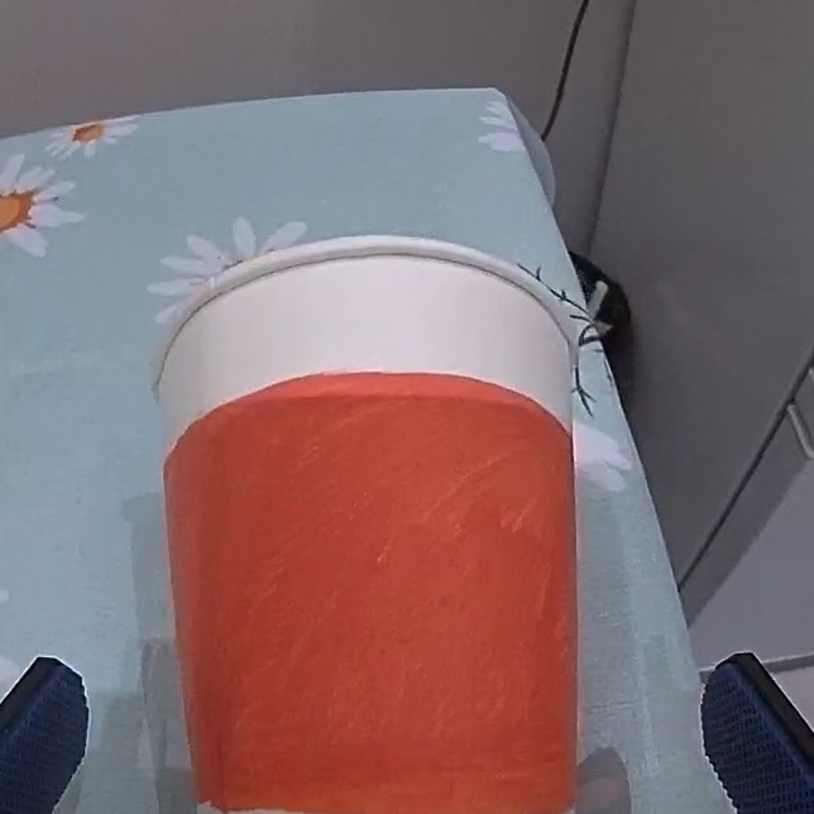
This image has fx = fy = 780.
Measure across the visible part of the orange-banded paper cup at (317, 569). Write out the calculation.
Physical span ≈ 5.5 cm
Edge pixels: (170, 570), (575, 568)
Span in pixels = √((575 - 170)² + (570 - 568)²) = 405 px
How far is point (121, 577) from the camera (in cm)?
15.5
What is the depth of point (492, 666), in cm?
8.9
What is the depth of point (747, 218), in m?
0.517
